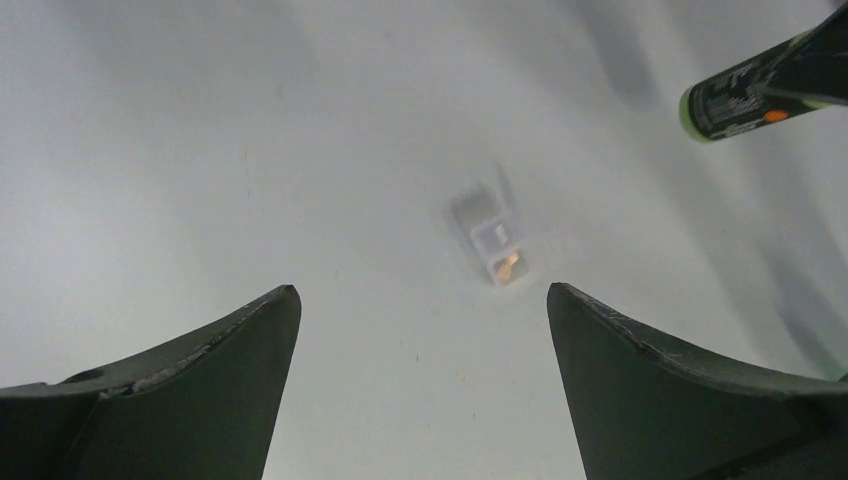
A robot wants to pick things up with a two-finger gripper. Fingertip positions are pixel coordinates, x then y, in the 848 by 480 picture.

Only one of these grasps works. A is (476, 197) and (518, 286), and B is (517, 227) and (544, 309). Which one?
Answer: A

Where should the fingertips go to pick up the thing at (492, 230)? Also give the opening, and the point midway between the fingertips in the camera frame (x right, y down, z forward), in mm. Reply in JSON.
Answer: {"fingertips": [[485, 208], [512, 277]], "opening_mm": 61, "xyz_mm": [58, 2, 349]}

